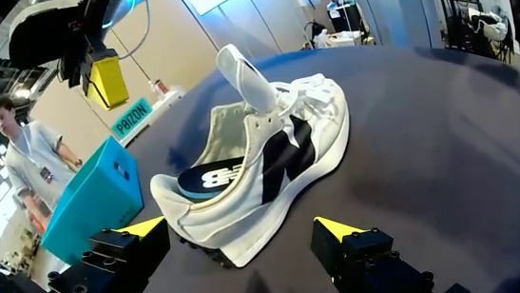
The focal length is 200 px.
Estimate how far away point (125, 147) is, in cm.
162.8
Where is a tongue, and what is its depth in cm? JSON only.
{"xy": [243, 80], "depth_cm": 16.0}
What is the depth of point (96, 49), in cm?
12.6
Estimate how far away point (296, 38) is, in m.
2.551
